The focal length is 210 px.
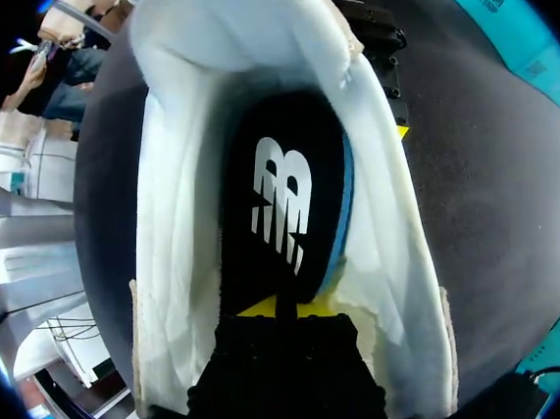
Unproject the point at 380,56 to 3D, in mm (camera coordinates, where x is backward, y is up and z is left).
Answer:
(-74, 79, -50)

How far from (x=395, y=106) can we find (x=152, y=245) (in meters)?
0.114

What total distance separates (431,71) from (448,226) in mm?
132

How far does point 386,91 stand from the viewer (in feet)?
0.256

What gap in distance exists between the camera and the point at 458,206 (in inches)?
4.25

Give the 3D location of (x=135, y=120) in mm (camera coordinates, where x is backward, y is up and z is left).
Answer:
(-164, 96, 153)

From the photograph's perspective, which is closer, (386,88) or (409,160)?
(386,88)

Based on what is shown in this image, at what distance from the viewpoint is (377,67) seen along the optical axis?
0.250ft

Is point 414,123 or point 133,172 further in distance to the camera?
point 133,172

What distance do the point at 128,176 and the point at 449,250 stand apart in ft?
0.928

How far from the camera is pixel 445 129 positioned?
0.361 feet

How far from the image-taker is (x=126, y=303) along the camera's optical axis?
0.164m

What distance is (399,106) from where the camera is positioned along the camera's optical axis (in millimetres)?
76

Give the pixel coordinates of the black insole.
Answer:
(278,199)

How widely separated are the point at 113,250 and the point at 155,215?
182 mm

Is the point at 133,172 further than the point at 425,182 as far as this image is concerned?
Yes

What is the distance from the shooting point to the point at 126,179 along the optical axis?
0.537ft

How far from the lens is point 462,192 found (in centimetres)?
10.7
